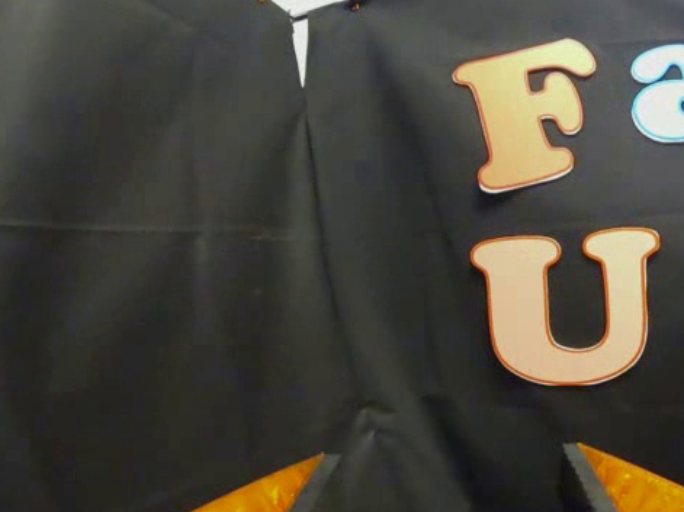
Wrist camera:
[request] Between pixel (439, 312) and pixel (674, 205), which is further from where the shot was taken?
[reply] Pixel (439, 312).
[request] How far is pixel (442, 38) from me, looking through this camera? No need to be exact.
[reply] 87 centimetres.
[request] Guess how far pixel (545, 87) is from the lens. No need to be exact.
[reply] 76 centimetres.
[request] Give me the direct distance from pixel (439, 312) to pixel (292, 258). No need to be exact.
[reply] 31 centimetres.
